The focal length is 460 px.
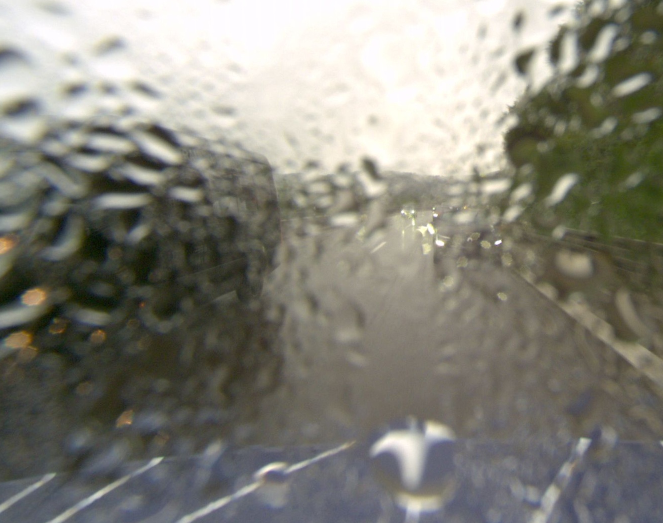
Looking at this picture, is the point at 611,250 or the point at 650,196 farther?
the point at 650,196

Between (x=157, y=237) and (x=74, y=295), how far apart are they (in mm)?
1268

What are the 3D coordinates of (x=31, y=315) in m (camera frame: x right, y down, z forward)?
(-2.15, 0.37, 4.08)

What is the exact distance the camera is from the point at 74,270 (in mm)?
4446

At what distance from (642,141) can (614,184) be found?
186cm

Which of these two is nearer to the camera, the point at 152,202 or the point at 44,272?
the point at 44,272

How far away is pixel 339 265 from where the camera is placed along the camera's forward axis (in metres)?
13.1

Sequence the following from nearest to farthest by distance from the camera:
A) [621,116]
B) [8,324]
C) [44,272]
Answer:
1. [8,324]
2. [44,272]
3. [621,116]

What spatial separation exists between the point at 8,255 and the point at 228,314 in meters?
4.12

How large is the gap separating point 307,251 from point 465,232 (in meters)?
7.01

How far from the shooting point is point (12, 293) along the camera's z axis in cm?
381

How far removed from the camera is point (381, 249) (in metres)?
17.1

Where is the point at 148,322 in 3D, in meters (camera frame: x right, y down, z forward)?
(-1.78, 0.58, 5.34)

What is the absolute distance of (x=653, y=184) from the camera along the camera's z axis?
10.4 meters

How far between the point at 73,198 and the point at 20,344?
121cm

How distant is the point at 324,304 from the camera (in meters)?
8.20

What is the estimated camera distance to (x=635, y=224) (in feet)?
36.3

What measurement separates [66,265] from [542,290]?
23.2 feet

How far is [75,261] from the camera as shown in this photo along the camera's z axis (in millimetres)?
4172

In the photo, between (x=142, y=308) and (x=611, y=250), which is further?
(x=611, y=250)

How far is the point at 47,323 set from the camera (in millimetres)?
4129

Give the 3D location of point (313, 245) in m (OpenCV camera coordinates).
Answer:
(-0.55, -0.76, 20.28)

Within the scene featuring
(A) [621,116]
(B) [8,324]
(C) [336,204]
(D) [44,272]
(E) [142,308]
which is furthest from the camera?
(C) [336,204]
